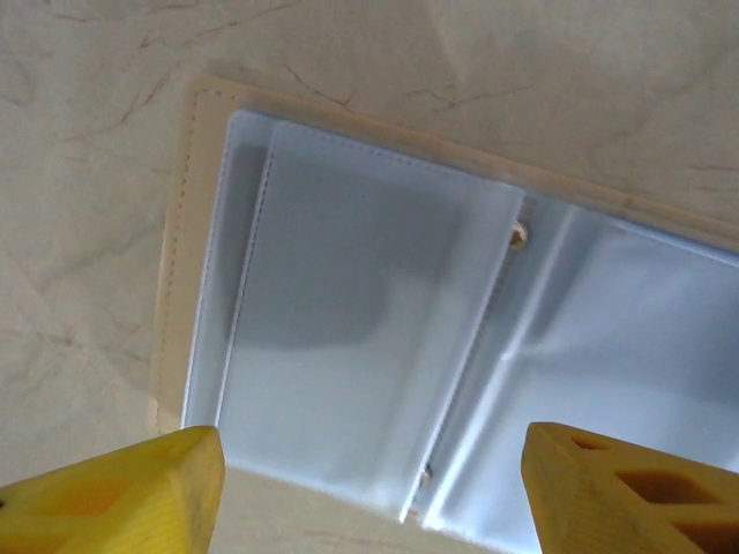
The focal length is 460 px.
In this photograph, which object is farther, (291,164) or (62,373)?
(62,373)

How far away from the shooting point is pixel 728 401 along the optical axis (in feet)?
0.336

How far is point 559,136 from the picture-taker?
0.324 feet

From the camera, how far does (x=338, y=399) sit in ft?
0.394

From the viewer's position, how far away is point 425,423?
0.384 feet

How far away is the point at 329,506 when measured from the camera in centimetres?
14.2

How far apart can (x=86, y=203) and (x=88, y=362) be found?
0.050 m

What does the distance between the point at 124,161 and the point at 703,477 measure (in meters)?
0.136

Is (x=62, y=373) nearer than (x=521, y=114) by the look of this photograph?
No

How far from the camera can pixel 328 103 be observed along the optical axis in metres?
0.104

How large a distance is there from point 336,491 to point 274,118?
0.104 metres

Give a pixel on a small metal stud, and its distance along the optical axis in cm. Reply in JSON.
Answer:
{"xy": [520, 234], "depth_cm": 9.8}

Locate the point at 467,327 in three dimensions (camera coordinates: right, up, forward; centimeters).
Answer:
(2.4, -1.1, 10.6)

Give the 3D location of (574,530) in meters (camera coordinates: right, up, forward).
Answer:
(0.034, -0.040, 0.072)

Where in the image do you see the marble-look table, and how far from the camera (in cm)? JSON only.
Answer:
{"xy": [485, 58], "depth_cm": 9.6}

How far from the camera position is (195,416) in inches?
5.46

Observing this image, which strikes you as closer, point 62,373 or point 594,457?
point 594,457

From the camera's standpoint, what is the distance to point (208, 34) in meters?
0.103

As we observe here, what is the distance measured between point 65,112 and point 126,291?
4.9 centimetres

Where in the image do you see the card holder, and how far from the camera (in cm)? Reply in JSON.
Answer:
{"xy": [370, 335], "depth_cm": 11.2}
